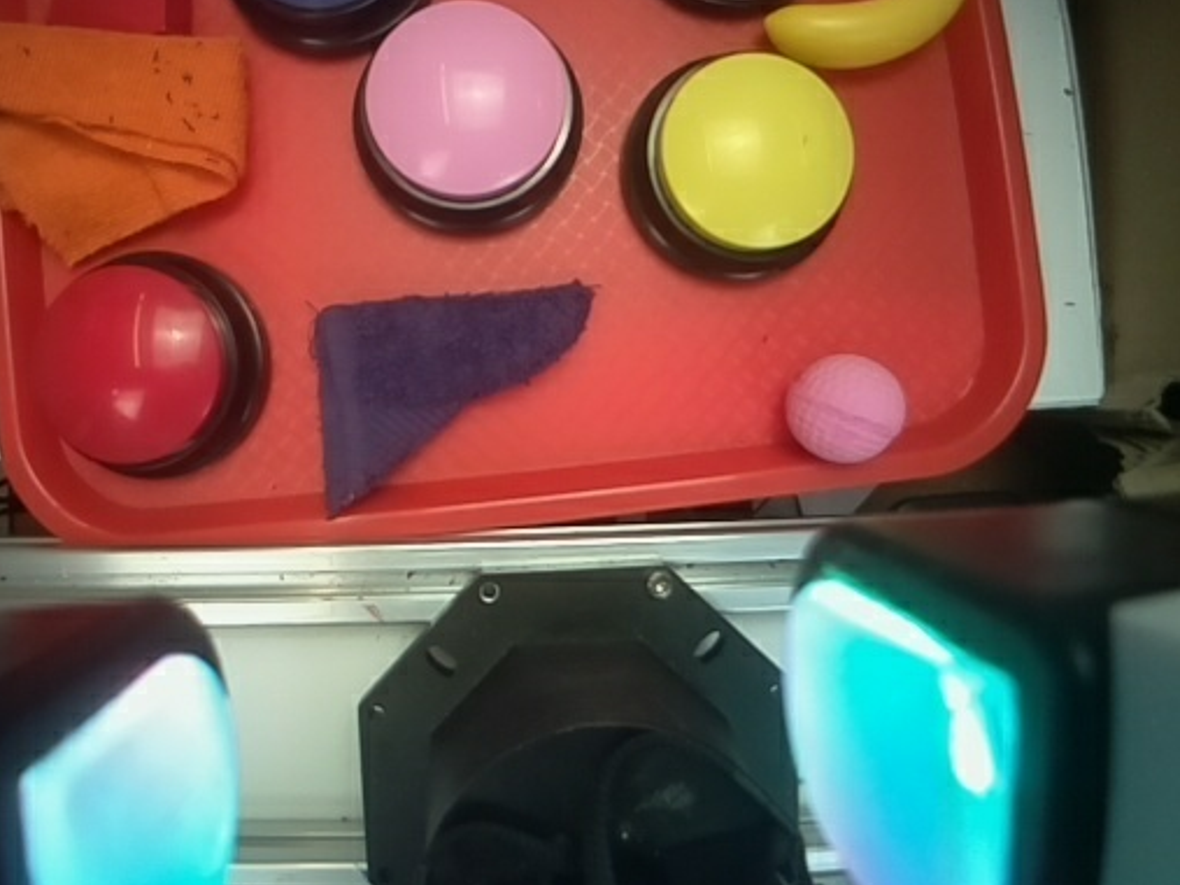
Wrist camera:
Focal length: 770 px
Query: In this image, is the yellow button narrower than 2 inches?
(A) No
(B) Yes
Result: A
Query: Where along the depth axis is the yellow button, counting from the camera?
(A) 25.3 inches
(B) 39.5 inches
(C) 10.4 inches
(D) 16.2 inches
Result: C
